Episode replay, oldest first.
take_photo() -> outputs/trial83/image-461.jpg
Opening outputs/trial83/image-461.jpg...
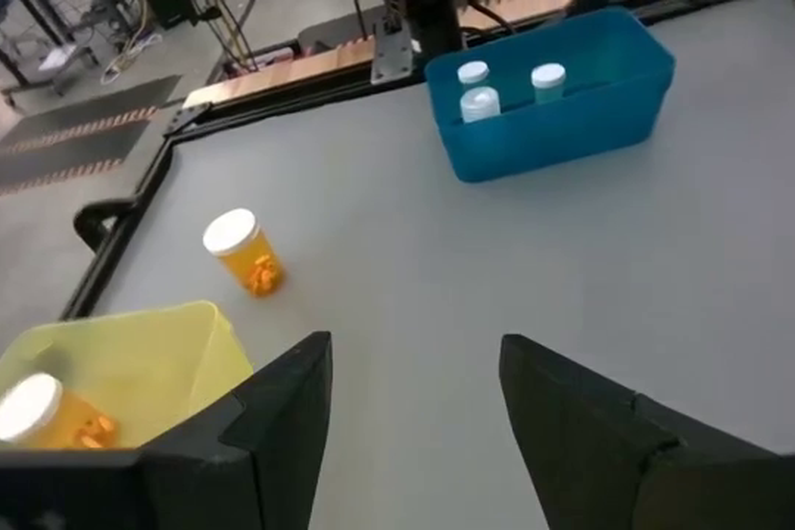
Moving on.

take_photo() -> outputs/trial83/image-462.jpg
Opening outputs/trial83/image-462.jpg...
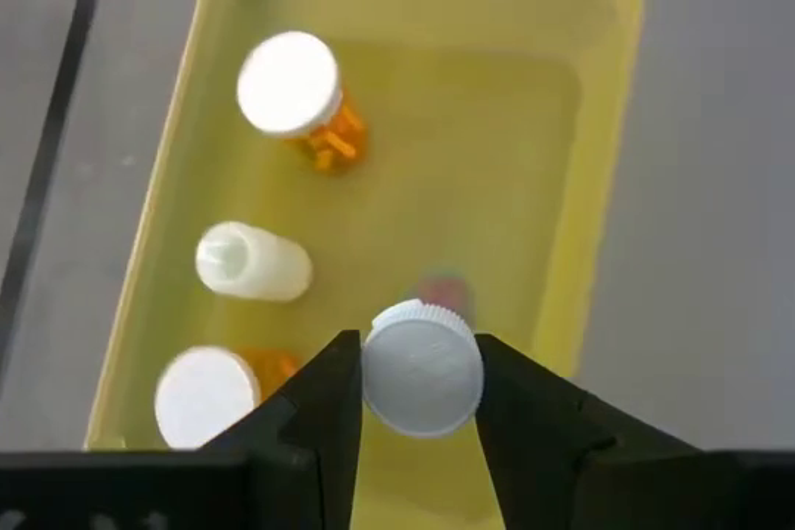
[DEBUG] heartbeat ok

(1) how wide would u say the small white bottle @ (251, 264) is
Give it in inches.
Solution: 1.4 in
